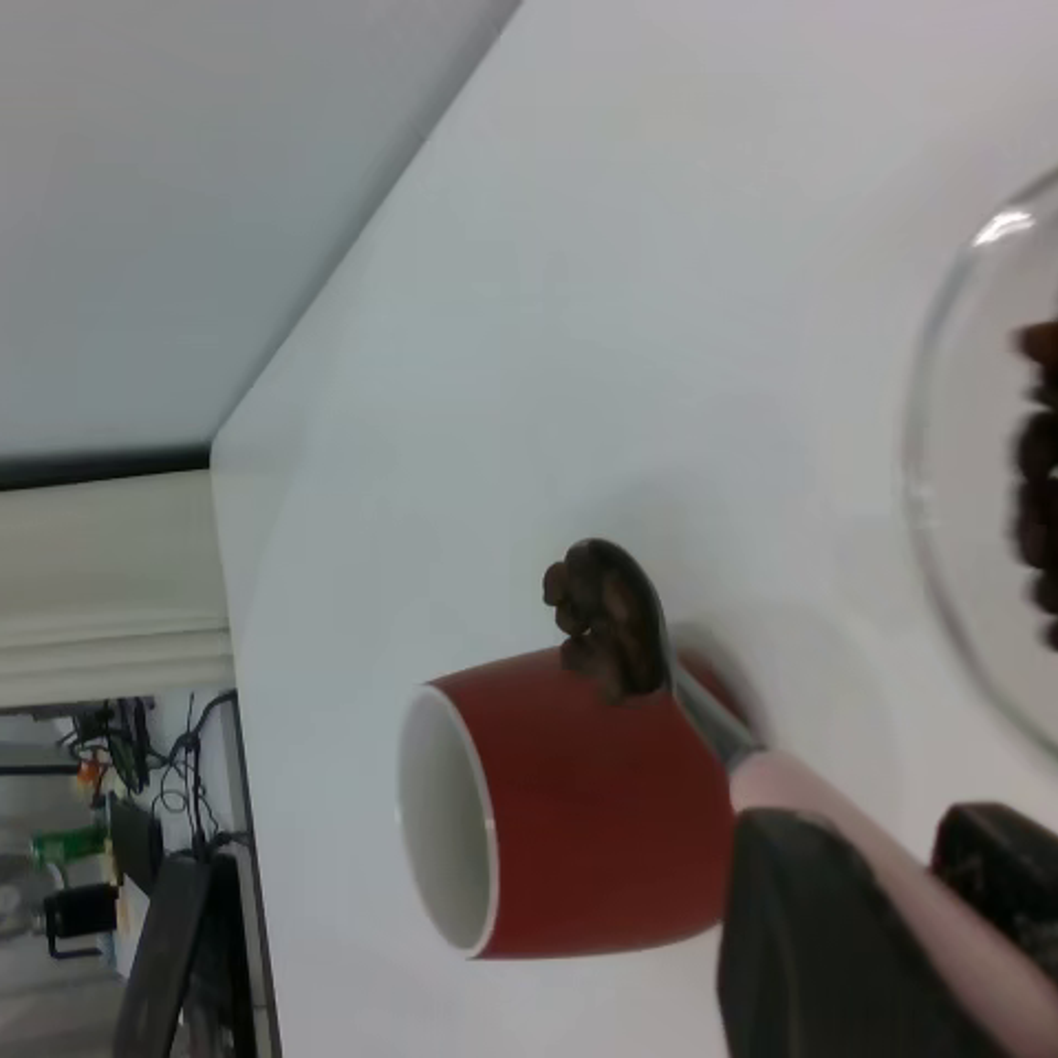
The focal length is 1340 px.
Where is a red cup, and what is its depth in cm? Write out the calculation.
Location: (567, 816)
Edges: (555, 650), (575, 953)
Size in pixels = √((575 - 555)² + (953 - 650)²) = 304 px
True size ≈ 8.4 cm
Depth = focal length × true size / size in pixels = 1340 × 8.4 / 304 = 37.0 cm
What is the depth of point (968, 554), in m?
0.205
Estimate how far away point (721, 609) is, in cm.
39.5
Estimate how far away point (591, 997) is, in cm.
49.9
